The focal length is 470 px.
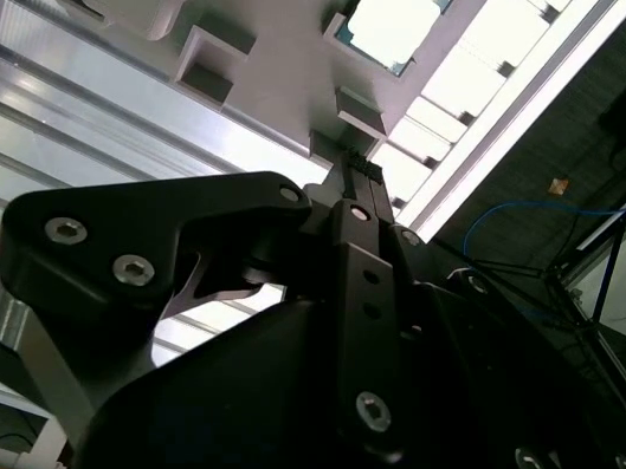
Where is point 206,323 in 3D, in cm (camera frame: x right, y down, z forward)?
(-9.8, 8.1, 43.6)

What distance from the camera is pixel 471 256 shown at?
1.399m

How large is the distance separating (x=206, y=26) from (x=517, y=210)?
123.1cm

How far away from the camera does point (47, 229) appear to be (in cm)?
7.8

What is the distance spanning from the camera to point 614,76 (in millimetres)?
1088

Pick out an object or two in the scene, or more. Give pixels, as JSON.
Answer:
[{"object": "blue cable", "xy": [529, 203]}]

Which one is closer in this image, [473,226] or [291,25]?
[291,25]

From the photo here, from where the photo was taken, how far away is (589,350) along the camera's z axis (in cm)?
110.4

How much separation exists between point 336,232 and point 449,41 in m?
0.217

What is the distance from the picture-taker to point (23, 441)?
49.87 inches

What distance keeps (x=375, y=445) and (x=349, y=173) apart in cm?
11.6

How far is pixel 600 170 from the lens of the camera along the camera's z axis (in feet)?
4.033

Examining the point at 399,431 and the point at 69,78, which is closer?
the point at 399,431

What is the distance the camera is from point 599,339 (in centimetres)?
110.5

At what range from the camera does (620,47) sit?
1.051 meters

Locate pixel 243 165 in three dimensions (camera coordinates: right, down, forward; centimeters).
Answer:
(-5.0, -4.9, 33.6)

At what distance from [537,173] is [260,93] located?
1.135 metres

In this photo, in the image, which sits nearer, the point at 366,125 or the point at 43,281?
the point at 43,281
